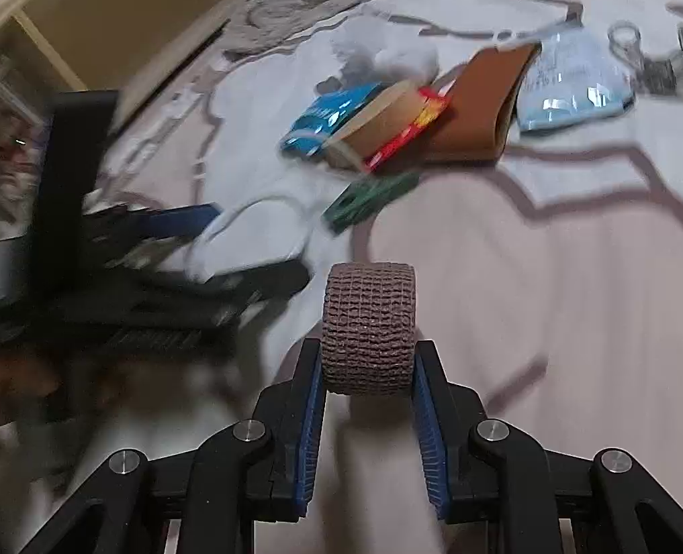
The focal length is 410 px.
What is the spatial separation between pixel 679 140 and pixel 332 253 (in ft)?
0.598

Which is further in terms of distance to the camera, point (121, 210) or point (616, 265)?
point (121, 210)

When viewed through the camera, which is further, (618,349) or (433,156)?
(433,156)

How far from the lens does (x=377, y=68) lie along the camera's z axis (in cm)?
25.4

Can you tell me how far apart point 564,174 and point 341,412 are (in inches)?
5.60

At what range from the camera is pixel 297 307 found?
19.4 cm

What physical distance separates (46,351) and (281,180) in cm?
17.3

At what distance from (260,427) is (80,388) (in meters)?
0.152

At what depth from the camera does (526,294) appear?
145 mm

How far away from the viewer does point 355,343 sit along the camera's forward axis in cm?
11.6

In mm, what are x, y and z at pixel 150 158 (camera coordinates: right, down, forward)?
(-187, -111, 360)

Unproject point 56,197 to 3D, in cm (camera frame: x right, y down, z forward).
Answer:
(-10.6, -2.7, 12.5)

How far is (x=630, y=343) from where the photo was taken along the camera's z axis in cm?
11.3

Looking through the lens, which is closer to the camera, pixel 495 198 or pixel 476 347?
pixel 476 347

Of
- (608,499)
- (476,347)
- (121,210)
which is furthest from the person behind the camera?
(121,210)

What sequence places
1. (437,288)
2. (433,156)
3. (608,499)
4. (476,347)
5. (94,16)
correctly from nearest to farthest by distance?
(608,499) → (476,347) → (437,288) → (433,156) → (94,16)

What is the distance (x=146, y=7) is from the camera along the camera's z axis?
0.688 meters

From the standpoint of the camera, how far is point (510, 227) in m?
0.166

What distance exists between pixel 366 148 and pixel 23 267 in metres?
0.175

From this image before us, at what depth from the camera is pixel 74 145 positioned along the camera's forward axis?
0.402ft

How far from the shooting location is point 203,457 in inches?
2.80

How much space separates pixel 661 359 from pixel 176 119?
1.418 feet

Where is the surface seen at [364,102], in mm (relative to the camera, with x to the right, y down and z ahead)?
(13, -109, 242)
